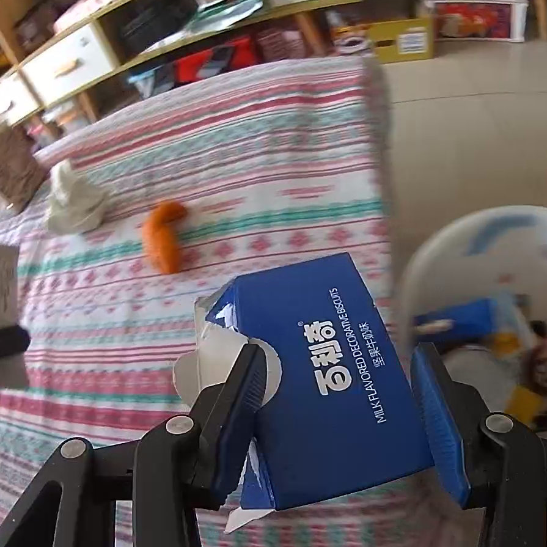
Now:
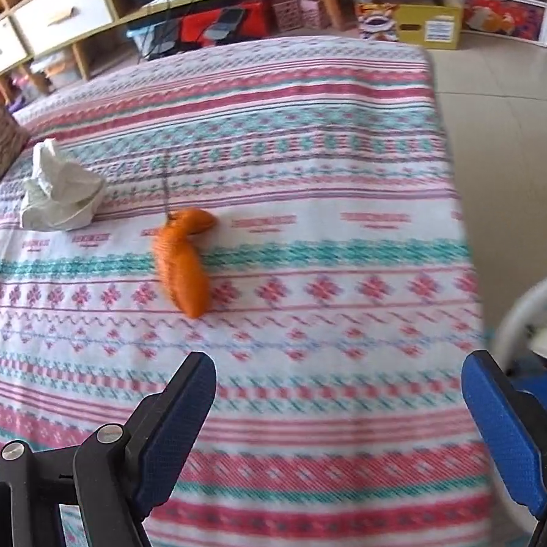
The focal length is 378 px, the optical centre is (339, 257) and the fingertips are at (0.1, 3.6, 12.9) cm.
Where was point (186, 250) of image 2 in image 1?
[164, 229]
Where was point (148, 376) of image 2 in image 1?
[137, 322]
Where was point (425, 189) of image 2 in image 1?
[348, 165]
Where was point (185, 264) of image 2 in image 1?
[162, 238]
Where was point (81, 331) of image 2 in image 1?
[90, 300]
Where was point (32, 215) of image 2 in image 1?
[53, 222]
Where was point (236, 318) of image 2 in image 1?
[198, 272]
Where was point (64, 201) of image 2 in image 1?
[77, 208]
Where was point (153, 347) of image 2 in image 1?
[141, 302]
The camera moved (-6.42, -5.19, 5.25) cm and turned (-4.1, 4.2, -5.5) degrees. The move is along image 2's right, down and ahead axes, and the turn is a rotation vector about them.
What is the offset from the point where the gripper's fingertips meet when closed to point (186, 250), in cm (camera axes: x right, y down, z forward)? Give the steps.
Match in image 1: (164, 229)
Lens distortion: too large to triangulate
Depth ≈ 20.2 cm
Right of the camera ≈ -8.7 cm
Down from the camera ≈ -0.4 cm
From the fingertips = (right, down, depth) - fingertips = (-8.7, -0.4, 20.2) - (0.1, 3.6, 12.9) = (-8.8, -4.0, 7.3) cm
Between the fingers? no
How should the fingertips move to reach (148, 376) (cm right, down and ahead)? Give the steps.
Match in image 1: (137, 322)
Lens distortion: too large to triangulate
Depth ≈ 18.7 cm
Right of the camera ≈ -10.8 cm
Down from the camera ≈ 6.7 cm
From the fingertips = (right, down, depth) - fingertips = (-10.8, 6.7, 18.7) - (0.1, 3.6, 12.9) = (-10.9, 3.1, 5.8) cm
Between the fingers? no
